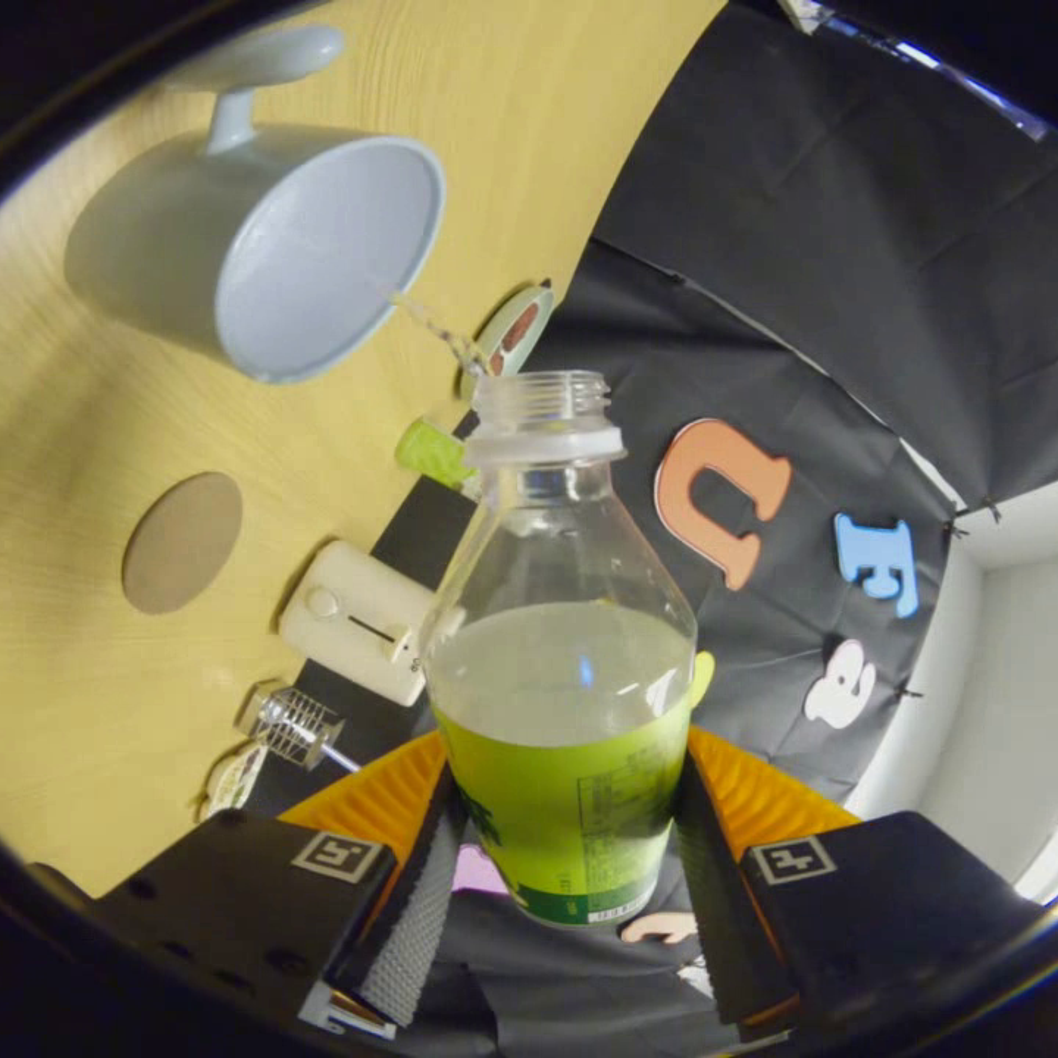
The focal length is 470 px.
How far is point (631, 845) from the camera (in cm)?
10.5
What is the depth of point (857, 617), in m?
0.981
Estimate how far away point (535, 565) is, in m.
0.099
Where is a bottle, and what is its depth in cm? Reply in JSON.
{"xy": [560, 619], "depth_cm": 9.5}
